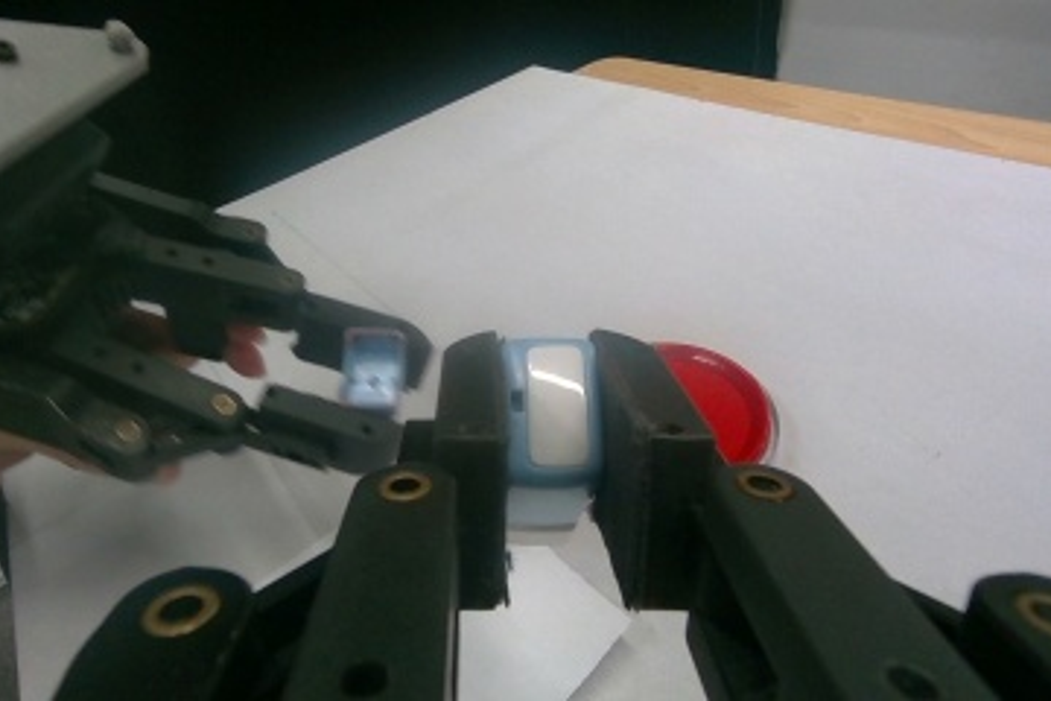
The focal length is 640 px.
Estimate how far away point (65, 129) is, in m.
0.14
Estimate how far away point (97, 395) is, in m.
0.16
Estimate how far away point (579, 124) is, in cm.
48.1
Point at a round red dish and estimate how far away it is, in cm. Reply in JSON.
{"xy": [725, 389], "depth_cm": 23.7}
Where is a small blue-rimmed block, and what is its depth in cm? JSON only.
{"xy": [547, 363], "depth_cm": 9.4}
